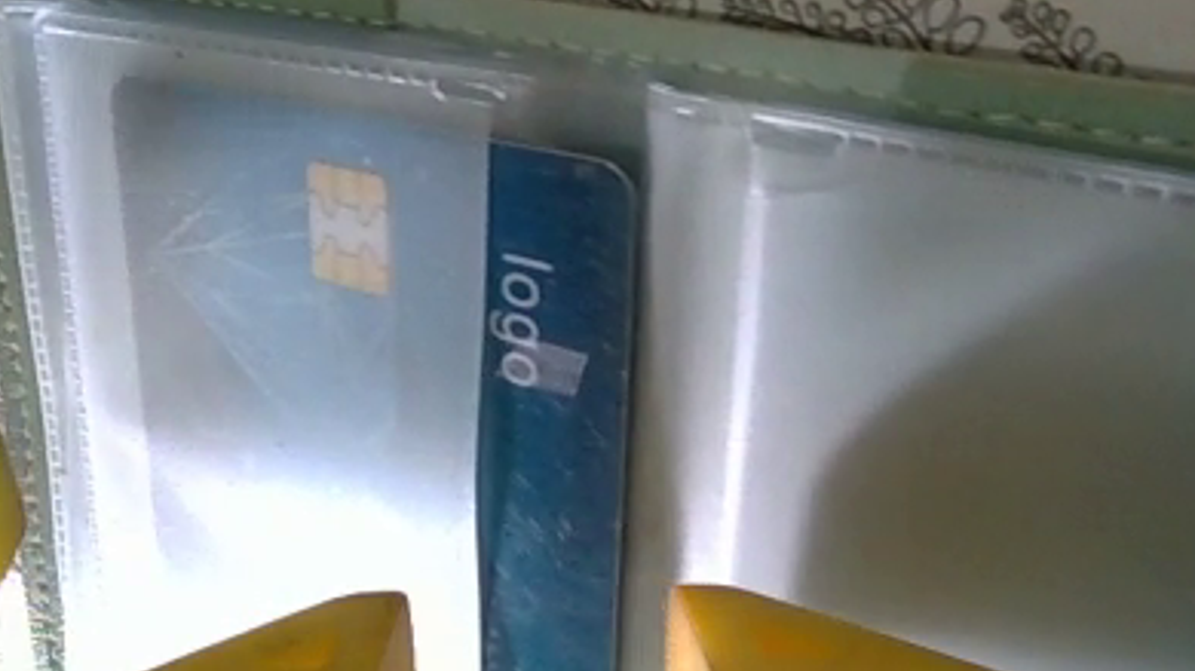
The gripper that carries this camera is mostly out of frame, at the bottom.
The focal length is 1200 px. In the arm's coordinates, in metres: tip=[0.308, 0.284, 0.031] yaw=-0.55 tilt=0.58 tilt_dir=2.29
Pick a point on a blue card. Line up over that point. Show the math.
Blue card: pixel (553, 470)
Where the gripper would land: (620, 564)
Offset right in the picture ≈ -0.007 m
Offset up in the picture ≈ 0.007 m
Picture right, in the arm's axes = (cos(yaw), sin(yaw)) = (cos(-0.55), sin(-0.55)) = (0.853, -0.523)
Picture up, in the arm's axes = (-sin(yaw), cos(yaw)) = (0.523, 0.853)
Move = offset right * picture right + offset up * picture up = -0.007 * (0.853, -0.523) + 0.007 * (0.523, 0.853) = (-0.002, 0.010) m
New position = tip + move = (0.308, 0.284) + (-0.002, 0.010) = (0.306, 0.294) m
Length of the move = sqrt((-0.002)^2 + 0.010^2) = 0.010 m
Lined up before moving (within 0.02 m)? 0.010 < 0.02, so yes
